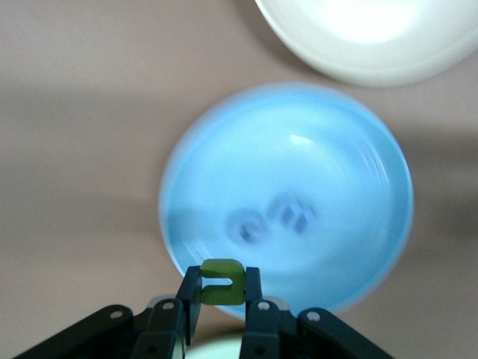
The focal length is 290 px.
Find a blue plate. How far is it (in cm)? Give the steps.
Location: (287, 182)
Endpoints: (173, 152), (407, 235)
Span in pixels = √((407 − 173)² + (235 − 152)²) = 248 px
Physical span ≈ 21.3 cm
Distance = focal length × physical span / span in pixels = 290 × 21.3 / 248 = 24.9 cm
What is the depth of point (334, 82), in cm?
22.5
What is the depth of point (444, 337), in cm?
30.1
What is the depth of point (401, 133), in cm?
23.9
